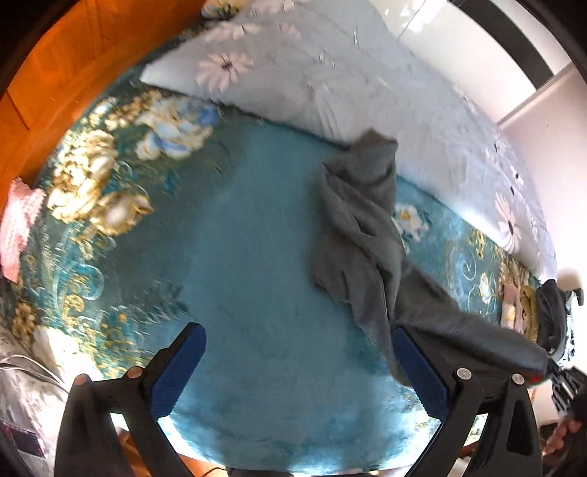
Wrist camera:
the surface at column 397, row 224 / the surface at column 281, row 222 distance - 0.249m
the surface at column 425, row 260 camera range - 0.440m
camera range to the surface at column 266, row 102 - 0.384m
Euclidean the surface at column 179, row 249–the surface at column 425, row 260 - 0.480m
more distant: the surface at column 179, row 249 or the surface at column 397, row 224 - The surface at column 397, row 224
the surface at column 281, row 222 depth estimate - 0.363m
the surface at column 358, row 417 to the surface at column 148, row 119 straight line - 0.710m
the surface at column 358, row 417 distance from lens - 0.314m
